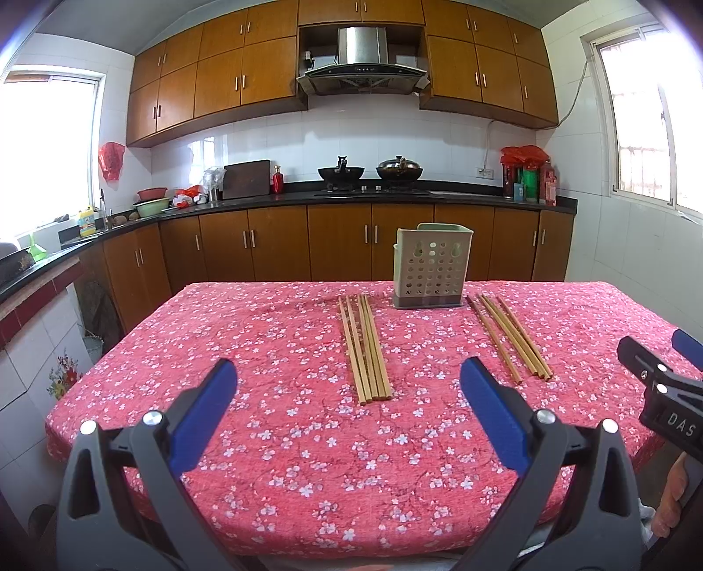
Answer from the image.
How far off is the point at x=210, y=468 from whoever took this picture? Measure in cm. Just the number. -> 17.7
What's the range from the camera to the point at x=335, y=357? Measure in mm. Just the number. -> 345
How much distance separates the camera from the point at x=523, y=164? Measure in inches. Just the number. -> 65.1
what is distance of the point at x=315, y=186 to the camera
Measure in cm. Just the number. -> 201.1
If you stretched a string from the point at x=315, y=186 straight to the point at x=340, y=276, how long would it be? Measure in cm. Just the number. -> 81.7
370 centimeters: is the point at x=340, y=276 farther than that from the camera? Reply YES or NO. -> NO
